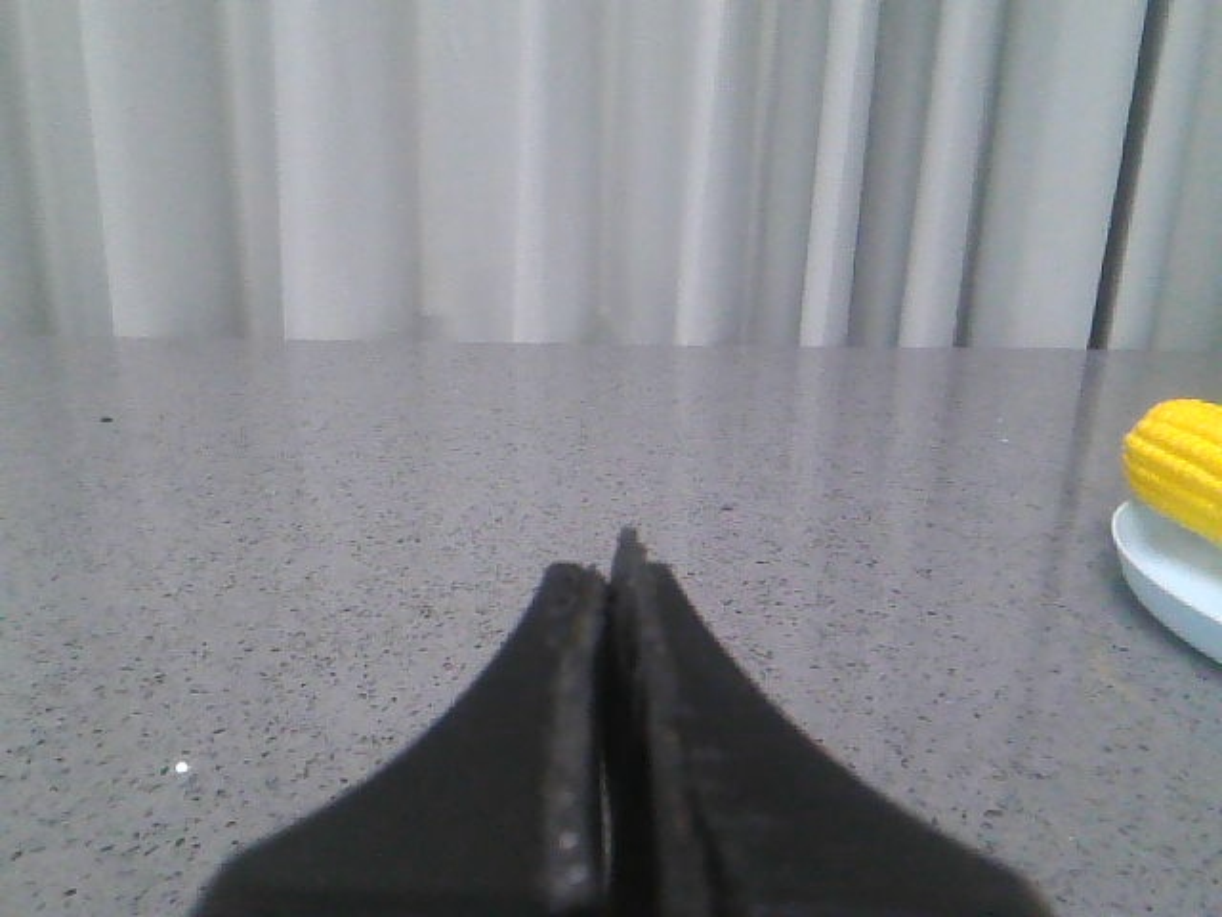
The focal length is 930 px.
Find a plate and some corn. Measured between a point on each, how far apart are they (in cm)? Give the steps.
Plate: pixel (1177, 564), depth ≈ 38.3 cm
Corn: pixel (1173, 447), depth ≈ 37.7 cm
Gap in the image plane ≈ 4.8 cm
Depth gap = 38.3 - 37.7 = 0.6 cm
Straight-line distance = √(gap in the image plane² + depth gap²) = √(4.8² + 0.6²) = 4.8 cm
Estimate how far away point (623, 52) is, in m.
0.71
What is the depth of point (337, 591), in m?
0.35
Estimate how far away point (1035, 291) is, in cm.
78.7
